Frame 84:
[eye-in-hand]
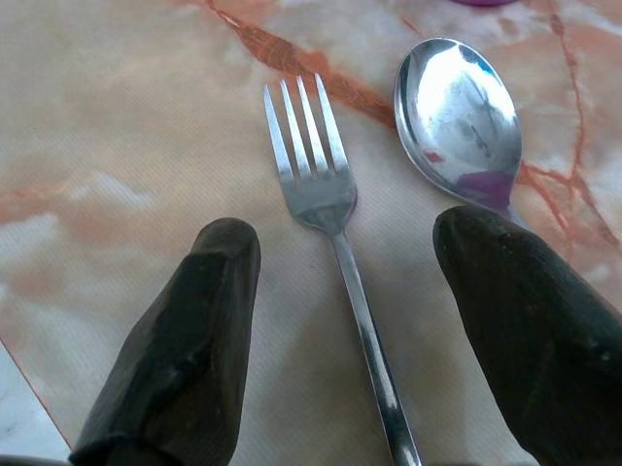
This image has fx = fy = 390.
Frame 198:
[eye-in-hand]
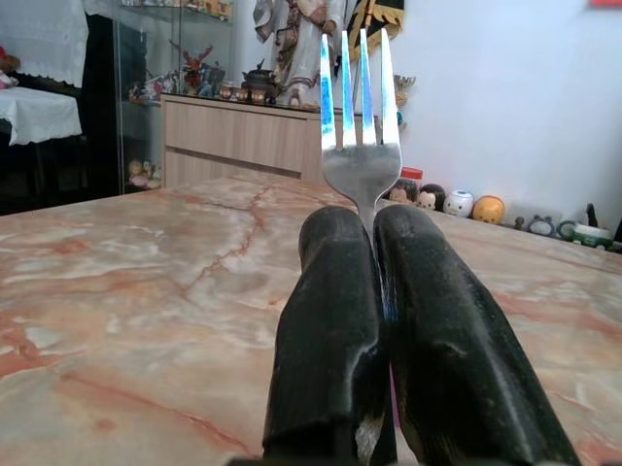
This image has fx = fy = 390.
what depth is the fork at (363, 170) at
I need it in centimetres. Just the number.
11.4
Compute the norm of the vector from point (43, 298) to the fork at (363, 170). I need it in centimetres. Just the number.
37.7
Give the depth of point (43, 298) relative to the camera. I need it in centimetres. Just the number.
36.4
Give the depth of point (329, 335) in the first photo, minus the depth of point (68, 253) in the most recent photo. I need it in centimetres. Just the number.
-34.8
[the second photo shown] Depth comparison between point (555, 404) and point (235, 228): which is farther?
point (235, 228)
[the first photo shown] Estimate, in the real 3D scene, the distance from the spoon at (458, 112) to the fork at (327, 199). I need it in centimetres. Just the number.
5.2
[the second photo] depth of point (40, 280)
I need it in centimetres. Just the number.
39.5
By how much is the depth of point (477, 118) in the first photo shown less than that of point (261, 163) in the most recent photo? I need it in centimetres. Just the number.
106.9
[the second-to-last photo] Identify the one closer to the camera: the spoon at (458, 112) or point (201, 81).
spoon at (458, 112)
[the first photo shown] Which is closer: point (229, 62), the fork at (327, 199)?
fork at (327, 199)
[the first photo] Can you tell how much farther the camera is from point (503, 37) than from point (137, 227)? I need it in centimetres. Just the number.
3.4
